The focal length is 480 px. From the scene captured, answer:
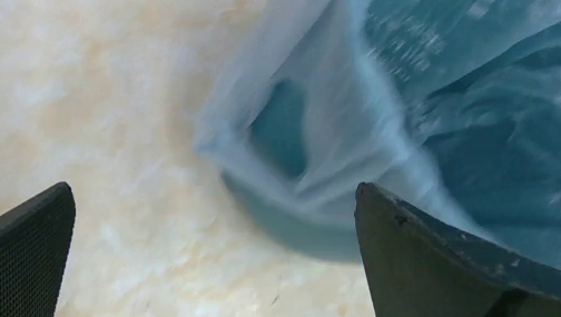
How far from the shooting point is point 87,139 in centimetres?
42.2

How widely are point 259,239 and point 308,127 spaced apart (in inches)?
8.78

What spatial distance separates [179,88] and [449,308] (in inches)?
16.20

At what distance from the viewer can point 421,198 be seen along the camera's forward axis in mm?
214

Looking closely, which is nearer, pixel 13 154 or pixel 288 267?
pixel 13 154

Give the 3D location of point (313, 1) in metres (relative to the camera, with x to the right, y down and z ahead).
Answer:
(0.016, -0.079, 0.244)

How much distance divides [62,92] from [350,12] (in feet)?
1.002

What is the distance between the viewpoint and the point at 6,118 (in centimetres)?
39.6

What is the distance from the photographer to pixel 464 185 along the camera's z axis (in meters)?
0.398

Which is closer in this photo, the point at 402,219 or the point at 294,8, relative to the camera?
the point at 402,219

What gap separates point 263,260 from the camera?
46.8 centimetres

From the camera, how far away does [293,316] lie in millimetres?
469

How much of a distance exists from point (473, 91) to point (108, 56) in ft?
1.068

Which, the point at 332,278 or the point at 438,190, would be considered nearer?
the point at 438,190

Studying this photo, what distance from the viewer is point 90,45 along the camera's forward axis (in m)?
0.443

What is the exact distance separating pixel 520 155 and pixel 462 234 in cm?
29.8

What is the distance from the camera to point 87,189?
16.24 inches

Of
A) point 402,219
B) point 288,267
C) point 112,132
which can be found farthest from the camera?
point 288,267

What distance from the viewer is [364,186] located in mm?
145

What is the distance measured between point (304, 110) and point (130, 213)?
0.224 meters

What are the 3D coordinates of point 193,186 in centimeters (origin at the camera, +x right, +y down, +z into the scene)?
(-8.4, 2.7, 45.5)

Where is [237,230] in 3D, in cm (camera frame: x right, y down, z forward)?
(-4.2, 6.9, 46.4)

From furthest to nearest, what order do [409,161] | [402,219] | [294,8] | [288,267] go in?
[288,267]
[294,8]
[409,161]
[402,219]
